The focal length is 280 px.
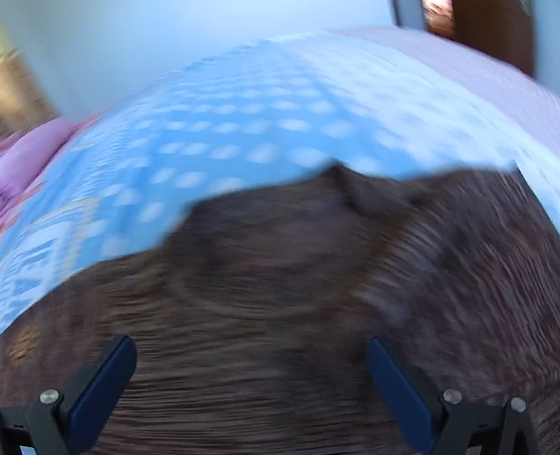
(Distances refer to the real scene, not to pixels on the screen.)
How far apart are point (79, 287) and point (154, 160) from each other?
203 mm

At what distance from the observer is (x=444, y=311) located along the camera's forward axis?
11.8 centimetres

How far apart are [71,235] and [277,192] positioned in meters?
0.262

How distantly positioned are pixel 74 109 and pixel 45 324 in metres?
2.075

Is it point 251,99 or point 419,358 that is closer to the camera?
point 419,358

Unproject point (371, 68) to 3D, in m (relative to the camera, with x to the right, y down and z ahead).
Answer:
(0.160, -0.273, 0.397)

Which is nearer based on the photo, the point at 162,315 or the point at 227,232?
the point at 162,315

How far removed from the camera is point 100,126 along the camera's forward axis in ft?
2.160

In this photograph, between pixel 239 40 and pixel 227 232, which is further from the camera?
pixel 239 40

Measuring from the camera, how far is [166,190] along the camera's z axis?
0.276 m

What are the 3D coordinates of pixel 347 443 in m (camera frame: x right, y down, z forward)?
(0.033, 0.092, 0.091)

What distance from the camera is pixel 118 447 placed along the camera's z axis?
0.101m

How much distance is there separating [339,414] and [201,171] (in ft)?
0.852

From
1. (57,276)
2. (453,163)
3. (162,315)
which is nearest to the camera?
(162,315)

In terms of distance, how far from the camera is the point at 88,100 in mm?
1632

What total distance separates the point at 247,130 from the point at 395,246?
24.0cm

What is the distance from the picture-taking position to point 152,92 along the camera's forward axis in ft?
2.414

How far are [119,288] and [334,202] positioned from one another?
17.5 centimetres

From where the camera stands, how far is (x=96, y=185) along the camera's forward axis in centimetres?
34.1

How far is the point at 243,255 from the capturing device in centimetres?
18.1

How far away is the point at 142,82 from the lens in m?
1.670

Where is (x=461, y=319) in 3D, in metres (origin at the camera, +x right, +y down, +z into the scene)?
(0.094, 0.043, 0.112)

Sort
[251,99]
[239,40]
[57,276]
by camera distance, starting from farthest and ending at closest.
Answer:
1. [239,40]
2. [251,99]
3. [57,276]
